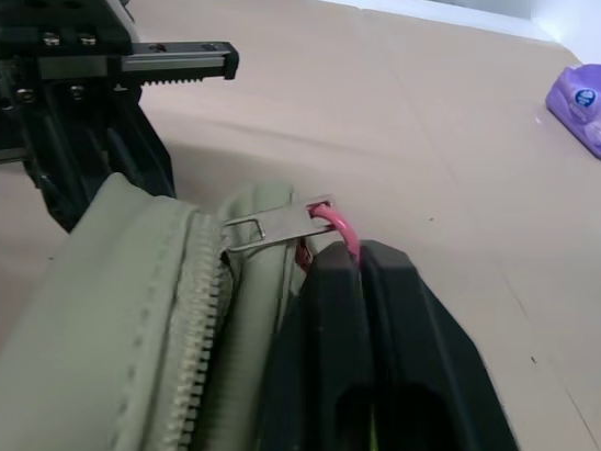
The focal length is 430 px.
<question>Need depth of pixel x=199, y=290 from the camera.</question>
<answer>I'd say 72 millimetres.</answer>
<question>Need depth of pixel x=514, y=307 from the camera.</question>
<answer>I'd say 306 millimetres.</answer>
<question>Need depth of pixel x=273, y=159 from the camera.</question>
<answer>I'd say 363 millimetres.</answer>
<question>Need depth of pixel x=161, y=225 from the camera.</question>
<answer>I'd say 81 millimetres.</answer>
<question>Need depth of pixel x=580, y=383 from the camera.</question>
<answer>I'd say 274 millimetres.</answer>
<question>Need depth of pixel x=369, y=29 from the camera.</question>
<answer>I'd say 613 millimetres.</answer>
